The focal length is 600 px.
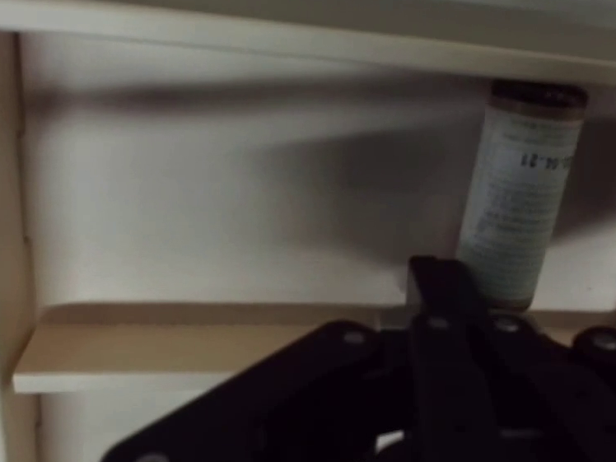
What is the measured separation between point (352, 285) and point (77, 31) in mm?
100

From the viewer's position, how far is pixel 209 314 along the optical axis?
0.17m

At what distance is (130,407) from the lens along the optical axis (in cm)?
18.5

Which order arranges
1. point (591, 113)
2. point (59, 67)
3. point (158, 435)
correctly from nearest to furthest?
1. point (158, 435)
2. point (59, 67)
3. point (591, 113)

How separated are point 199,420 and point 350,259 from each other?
0.09 m

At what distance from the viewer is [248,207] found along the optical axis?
164 mm

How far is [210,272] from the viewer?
17.0cm

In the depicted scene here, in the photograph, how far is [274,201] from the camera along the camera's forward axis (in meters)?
0.17

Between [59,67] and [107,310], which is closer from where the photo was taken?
[59,67]

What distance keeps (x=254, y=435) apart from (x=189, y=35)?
0.256ft

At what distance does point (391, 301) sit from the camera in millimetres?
183

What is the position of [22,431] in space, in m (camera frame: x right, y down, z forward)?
(-0.077, 0.054, 0.167)

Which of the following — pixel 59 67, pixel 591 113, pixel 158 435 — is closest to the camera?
pixel 158 435

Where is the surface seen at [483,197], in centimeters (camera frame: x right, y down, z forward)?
(4.6, -0.9, 15.6)

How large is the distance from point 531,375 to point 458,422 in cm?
2.0

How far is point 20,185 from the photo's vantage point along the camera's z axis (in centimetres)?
14.9

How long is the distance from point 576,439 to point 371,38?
0.09 m

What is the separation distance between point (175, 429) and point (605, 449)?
2.47 inches

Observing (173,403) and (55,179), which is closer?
(55,179)

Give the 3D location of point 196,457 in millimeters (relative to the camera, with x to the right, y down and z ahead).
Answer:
(-16, 33, 88)

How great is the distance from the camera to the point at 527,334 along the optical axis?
123mm

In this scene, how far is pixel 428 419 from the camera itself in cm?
8.9

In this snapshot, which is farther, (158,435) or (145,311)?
(145,311)
